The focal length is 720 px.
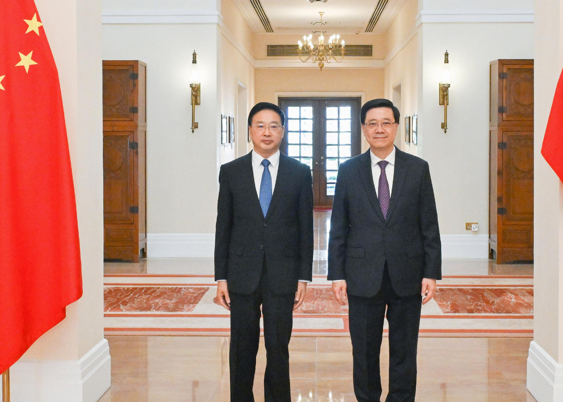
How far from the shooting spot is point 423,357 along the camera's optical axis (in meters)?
5.12

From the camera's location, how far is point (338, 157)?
17.1m

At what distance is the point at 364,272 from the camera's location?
3.48 m

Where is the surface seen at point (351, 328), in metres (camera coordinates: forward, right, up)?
(3.59, 0.35, -0.63)

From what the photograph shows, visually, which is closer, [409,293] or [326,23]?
[409,293]

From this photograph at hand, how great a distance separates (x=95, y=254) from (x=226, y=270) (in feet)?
3.73

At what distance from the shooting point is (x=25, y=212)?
3.59m

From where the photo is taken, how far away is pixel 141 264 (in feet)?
29.6

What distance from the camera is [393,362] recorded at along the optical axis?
359 cm

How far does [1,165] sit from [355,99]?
13.8 m

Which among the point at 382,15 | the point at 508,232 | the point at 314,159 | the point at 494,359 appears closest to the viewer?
the point at 494,359

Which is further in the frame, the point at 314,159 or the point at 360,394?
the point at 314,159

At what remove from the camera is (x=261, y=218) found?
3.50m

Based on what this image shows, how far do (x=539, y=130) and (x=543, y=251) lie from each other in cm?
74

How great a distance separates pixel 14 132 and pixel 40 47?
443 mm

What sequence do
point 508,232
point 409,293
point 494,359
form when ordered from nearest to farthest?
1. point 409,293
2. point 494,359
3. point 508,232

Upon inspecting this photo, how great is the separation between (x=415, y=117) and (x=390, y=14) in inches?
174

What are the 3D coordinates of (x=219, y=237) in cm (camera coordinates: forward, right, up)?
(358, -30, -18)

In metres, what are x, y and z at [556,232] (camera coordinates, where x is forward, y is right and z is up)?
(3.88, 1.49, -0.17)

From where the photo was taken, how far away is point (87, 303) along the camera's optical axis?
4.16 metres

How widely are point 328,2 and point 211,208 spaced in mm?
5154

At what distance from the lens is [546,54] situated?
3992mm

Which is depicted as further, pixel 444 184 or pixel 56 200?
pixel 444 184
